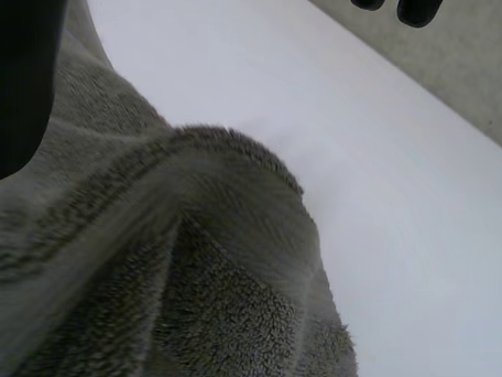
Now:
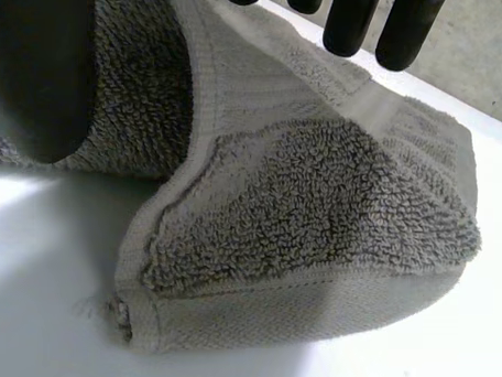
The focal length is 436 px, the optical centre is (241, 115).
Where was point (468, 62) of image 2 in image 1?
[472, 79]
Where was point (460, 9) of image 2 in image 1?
[473, 26]
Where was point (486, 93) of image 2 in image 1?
[484, 111]
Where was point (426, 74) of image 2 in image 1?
[430, 83]
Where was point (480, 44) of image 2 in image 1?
[486, 63]
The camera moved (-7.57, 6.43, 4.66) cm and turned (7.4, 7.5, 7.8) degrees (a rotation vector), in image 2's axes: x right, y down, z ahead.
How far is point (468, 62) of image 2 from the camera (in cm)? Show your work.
Same point in image 1: (472, 79)
Lens distortion: small
Corrected for the turn = (472, 79) rotated by (-7.4, -7.5, -7.8) degrees = (399, 110)
Disparity in x = 399 − 468 = -69 px
Pixels from centre = 399 − 241 = 158 px
Depth = (focal length × move right − pixels from centre × move ahead) ÷ disparity = (436 × (-7.57) − 158 × 4.66) ÷ (-69) = (-3300.52 − 736.28) ÷ (-69) = -4036.8 ÷ (-69) = 58.5 cm
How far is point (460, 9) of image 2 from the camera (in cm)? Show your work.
Same point in image 1: (473, 26)
Lens distortion: small
Corrected for the turn = (473, 26) rotated by (-7.4, -7.5, -7.8) degrees = (391, 62)
Disparity in x = 391 − 460 = -69 px
Pixels from centre = 391 − 241 = 150 px
Depth = (focal length × move right − pixels from centre × move ahead) ÷ disparity = (436 × (-7.57) − 150 × 4.66) ÷ (-69) = (-3300.52 − 699) ÷ (-69) = -3999.52 ÷ (-69) = 58.0 cm
